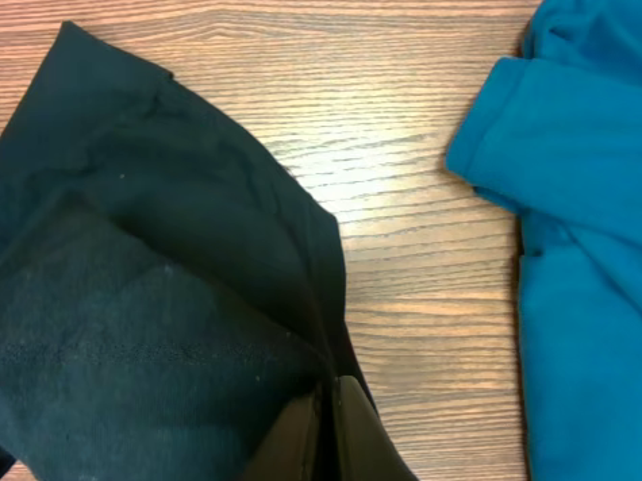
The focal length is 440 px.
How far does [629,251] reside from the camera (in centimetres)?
25.5

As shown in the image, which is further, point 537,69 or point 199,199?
point 199,199

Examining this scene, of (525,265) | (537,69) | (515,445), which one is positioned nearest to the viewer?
(537,69)

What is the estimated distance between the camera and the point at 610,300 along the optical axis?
0.885 feet

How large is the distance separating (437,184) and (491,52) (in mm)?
107

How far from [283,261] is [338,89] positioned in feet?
0.441

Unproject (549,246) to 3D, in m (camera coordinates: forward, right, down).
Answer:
(0.273, 0.143, 0.004)

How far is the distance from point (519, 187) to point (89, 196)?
29.1 centimetres

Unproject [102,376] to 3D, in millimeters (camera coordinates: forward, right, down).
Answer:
(141, -70, 44)

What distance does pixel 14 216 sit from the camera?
1.042ft

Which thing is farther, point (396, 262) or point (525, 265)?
point (396, 262)

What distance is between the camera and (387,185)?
0.324 m

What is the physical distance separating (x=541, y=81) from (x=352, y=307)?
0.192 m

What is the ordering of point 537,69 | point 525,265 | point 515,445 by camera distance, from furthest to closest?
point 515,445
point 525,265
point 537,69

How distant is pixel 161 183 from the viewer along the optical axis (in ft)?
1.034

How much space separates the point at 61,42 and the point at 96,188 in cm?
11.5

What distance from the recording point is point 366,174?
32.4 cm

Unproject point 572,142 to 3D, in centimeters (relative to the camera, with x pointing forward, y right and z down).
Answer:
(25.4, 14.8, -5.8)

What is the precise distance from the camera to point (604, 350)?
0.892 ft

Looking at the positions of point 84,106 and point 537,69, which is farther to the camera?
point 84,106

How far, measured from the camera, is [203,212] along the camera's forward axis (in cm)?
30.7

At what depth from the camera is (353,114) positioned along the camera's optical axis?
1.066 ft

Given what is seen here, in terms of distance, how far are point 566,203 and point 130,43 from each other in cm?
32.5
